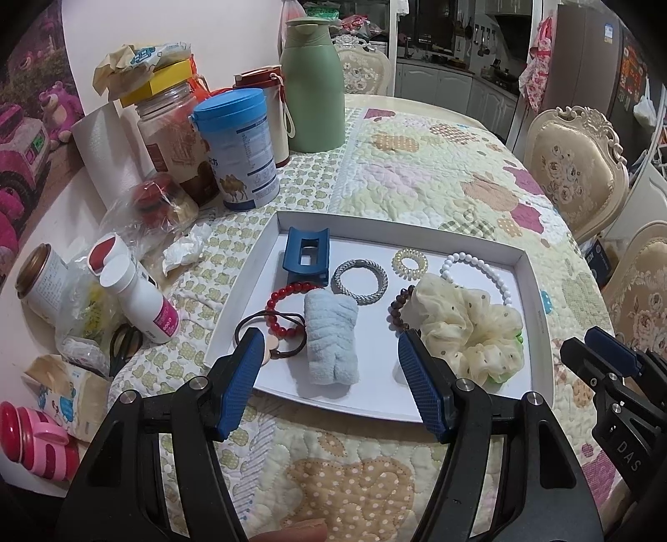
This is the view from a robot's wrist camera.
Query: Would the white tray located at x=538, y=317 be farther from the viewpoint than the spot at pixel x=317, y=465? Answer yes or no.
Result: Yes
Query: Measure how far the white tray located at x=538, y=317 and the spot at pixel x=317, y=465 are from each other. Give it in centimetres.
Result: Approx. 28.0 cm
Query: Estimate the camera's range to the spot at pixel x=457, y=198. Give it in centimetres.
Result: Approx. 38.3 cm
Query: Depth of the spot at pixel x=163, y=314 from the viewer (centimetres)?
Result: Approx. 23.0 cm
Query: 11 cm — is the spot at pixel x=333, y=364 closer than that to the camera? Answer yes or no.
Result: No
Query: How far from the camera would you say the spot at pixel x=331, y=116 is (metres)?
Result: Approx. 0.437 m
